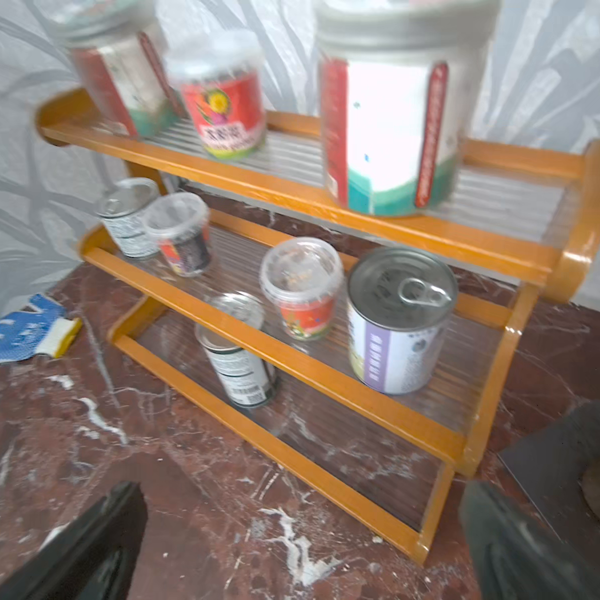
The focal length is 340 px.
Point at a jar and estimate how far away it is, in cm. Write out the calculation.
Pixel: (214, 67)
Edge pixels: (185, 106), (260, 86)
Apparent size = √((260 − 185)² + (106 − 86)²) = 78 px
Actual size ≈ 5.5 cm
Distance from the camera = focal length × actual size ÷ apparent size = 340 × 5.5 ÷ 78 = 24.0 cm
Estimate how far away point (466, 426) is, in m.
0.249
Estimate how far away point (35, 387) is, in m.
0.515
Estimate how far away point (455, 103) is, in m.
0.156
